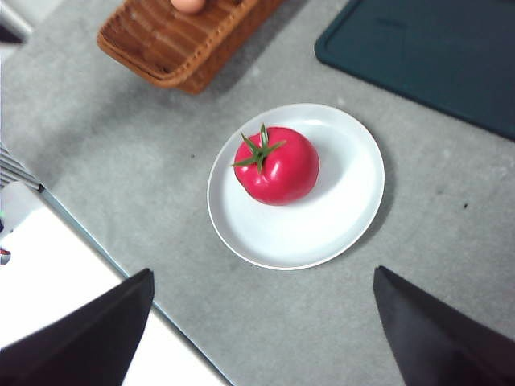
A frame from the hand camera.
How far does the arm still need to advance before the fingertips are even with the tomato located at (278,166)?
Roughly 214 millimetres.
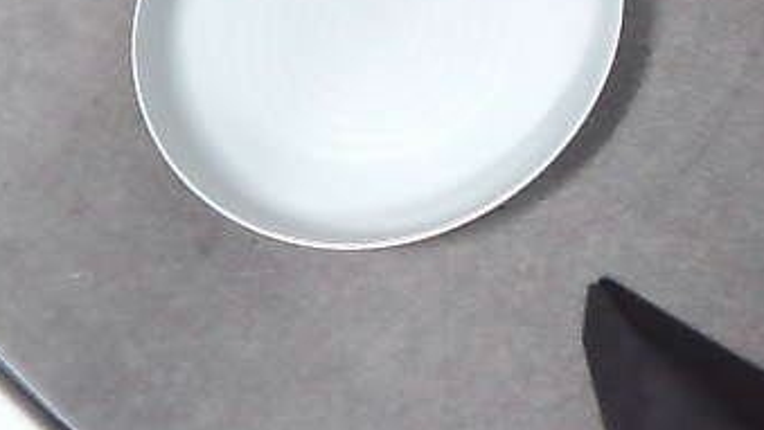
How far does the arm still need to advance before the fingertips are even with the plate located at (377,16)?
Roughly 266 millimetres.
